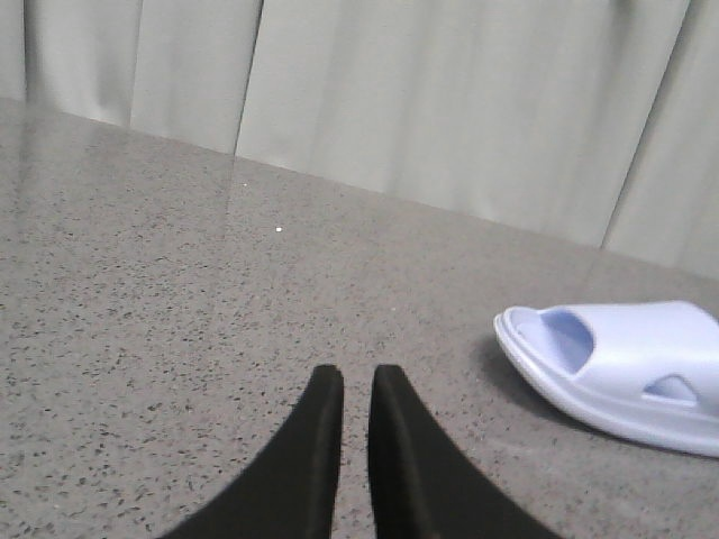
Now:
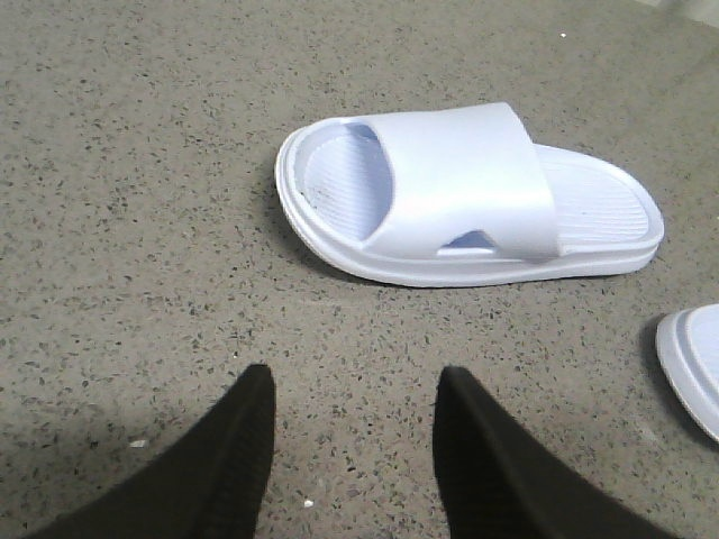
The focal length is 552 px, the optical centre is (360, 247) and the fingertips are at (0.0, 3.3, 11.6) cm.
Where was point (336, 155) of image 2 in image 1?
[536, 333]
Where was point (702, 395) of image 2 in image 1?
out of view
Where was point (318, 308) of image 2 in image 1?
[537, 435]
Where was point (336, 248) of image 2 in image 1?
[551, 377]
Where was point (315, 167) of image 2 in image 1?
[524, 331]
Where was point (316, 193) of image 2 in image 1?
[529, 340]
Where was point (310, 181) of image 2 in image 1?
[522, 334]
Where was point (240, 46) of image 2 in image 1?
[450, 281]
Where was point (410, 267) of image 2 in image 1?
[617, 409]
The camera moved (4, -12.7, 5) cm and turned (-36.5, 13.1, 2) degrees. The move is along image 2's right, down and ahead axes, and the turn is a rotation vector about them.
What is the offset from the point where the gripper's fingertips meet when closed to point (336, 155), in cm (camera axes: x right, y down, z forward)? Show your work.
In image 1: (536, 333)
Lens distortion: small
Without the rotation = (536, 333) rotated by (36.5, -13.1, -2) degrees = (409, -44)
Disparity in y = -44 - 155 = -199 px
Pixels from centre = -44 - 247 = -291 px
Depth = (focal length * move down - pixels from centre * move ahead) / disparity = (552 * (-12.7) - (-291) * 5) / (-199) = (-7010.4 - (-1455)) / (-199) = -5555.4 / (-199) = 27.9 cm
Right of the camera = (x - centre x) * depth / focal length = (336 - 360) * 27.9 / 552 = -1.2 cm
Down from the camera = (y - centre y) * depth / focal length = (155 - 247) * 27.9 / 552 = -4.6 cm
From the fingertips = (right, down, depth) - fingertips = (-1.2, -4.6, 27.9) - (0.0, 3.3, 11.6) = (-1.2, -7.9, 16.3) cm
Between the fingers? no
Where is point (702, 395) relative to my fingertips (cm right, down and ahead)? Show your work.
In image 1: out of view, so can't triangulate
Depth: about 27.2 cm
Right of the camera: about 16.7 cm
Down from the camera: about 7.2 cm
From the fingertips = (right, down, depth) - fingertips = (16.7, 7.2, 27.2) - (0.0, 3.3, 11.6) = (16.7, 3.9, 15.6) cm
Between the fingers? no
